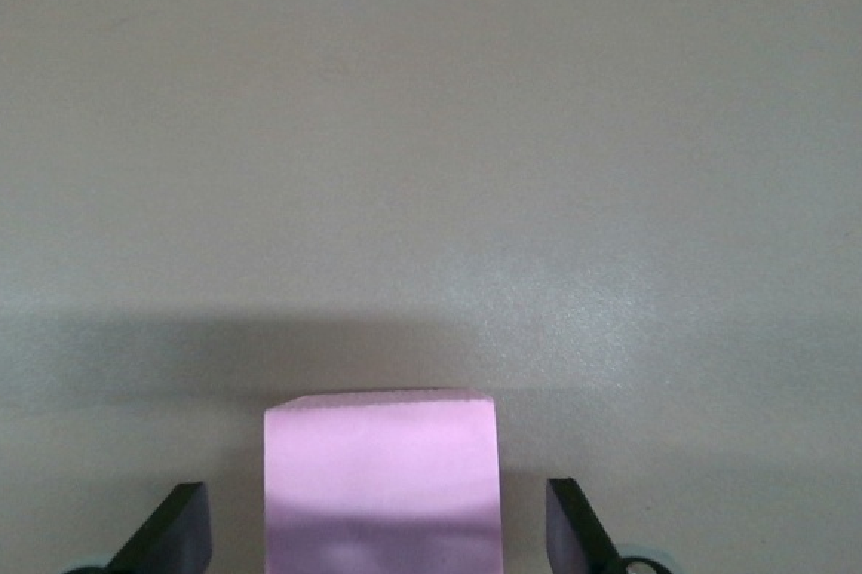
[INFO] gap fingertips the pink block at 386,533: 25mm
